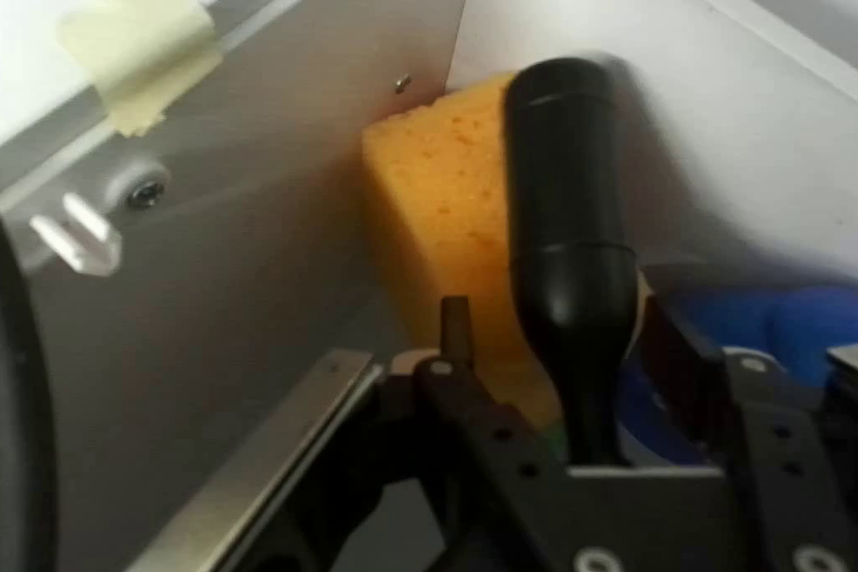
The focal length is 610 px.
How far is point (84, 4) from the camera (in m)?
0.110
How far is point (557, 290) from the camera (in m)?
0.150
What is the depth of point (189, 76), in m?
0.121
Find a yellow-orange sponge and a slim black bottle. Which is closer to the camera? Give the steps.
Yellow-orange sponge: pixel (443, 189), depth ≈ 18.3 cm
Slim black bottle: pixel (568, 172), depth ≈ 16.0 cm
Depths: 16.0 < 18.3
Answer: slim black bottle
